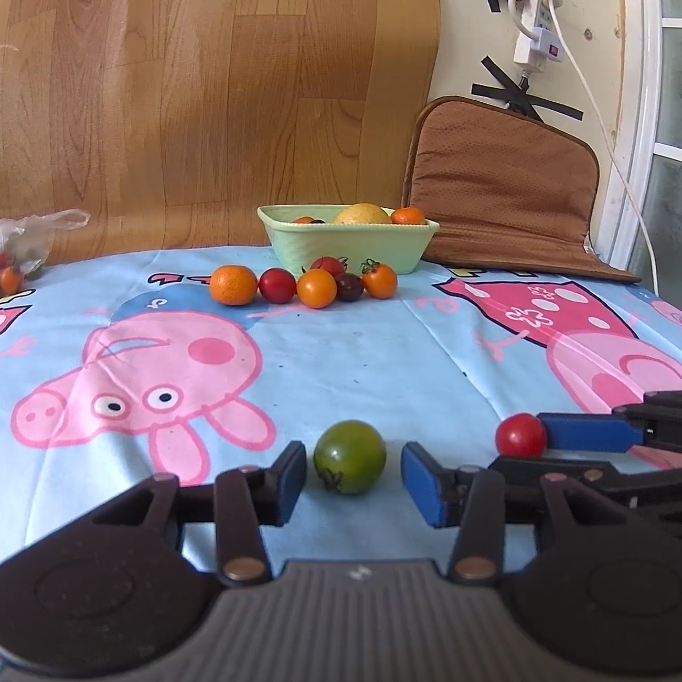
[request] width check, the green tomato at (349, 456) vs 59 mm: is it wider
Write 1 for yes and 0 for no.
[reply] 0
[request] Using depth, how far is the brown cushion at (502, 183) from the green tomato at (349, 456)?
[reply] Approximately 55.2 cm.
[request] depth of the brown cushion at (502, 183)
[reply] Approximately 53.7 cm.
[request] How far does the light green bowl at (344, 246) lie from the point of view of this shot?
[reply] Approximately 34.9 cm.
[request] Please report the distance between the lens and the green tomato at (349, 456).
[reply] Approximately 14.2 cm.
